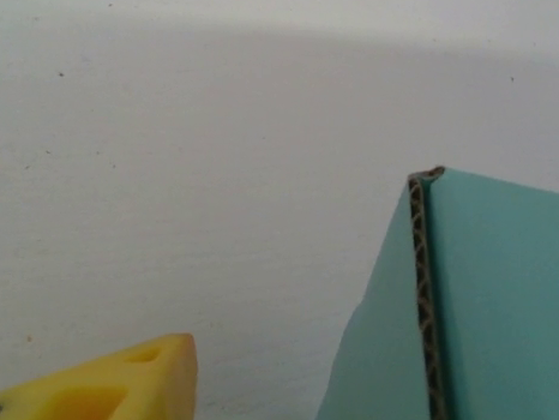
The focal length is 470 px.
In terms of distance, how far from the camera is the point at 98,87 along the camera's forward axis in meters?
0.126

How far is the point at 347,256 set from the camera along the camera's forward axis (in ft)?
0.494

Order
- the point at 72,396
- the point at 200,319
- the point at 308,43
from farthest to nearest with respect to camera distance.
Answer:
the point at 308,43 > the point at 200,319 > the point at 72,396

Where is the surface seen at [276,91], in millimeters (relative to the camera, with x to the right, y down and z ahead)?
(-1, -38, 151)

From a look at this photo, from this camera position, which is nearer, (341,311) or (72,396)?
(72,396)

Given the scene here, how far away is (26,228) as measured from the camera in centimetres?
11.2

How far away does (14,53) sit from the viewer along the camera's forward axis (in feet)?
0.387

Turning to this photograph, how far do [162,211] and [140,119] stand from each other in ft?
0.088

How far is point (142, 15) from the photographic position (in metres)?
0.135

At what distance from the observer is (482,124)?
0.191m

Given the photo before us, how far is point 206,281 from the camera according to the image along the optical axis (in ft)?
0.424

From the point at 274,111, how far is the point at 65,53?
0.206 ft

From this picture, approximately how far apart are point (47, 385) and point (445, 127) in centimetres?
15.9

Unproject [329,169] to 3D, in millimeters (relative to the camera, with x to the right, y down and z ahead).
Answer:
(16, -13, 154)

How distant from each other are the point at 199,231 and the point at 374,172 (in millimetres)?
66

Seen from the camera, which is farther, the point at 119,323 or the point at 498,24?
the point at 498,24

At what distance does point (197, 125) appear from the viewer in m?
0.136
